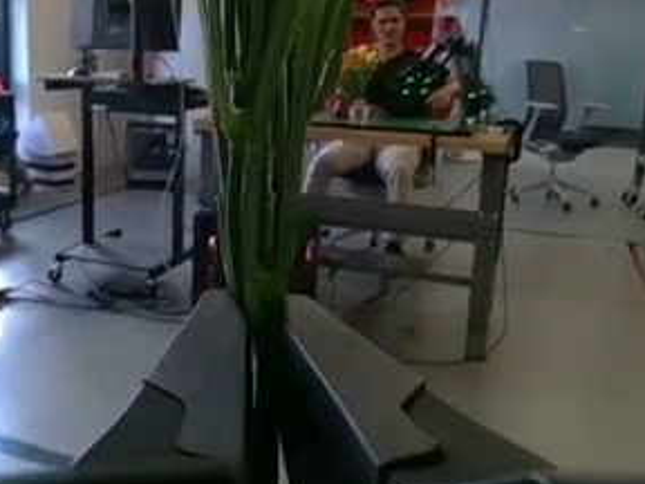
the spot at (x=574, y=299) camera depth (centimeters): 372.8
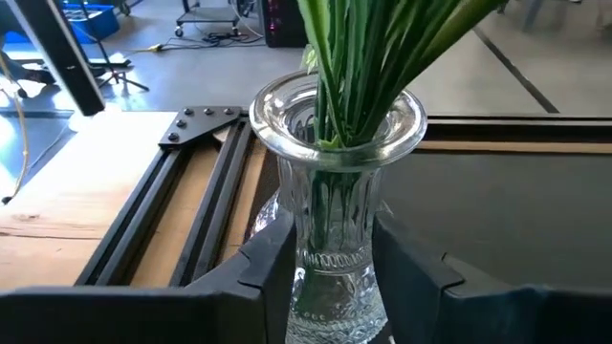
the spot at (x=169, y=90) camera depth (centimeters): 221.5
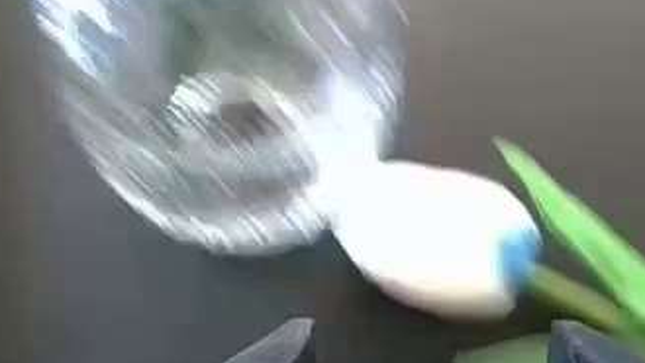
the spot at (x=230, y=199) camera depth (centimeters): 15.7
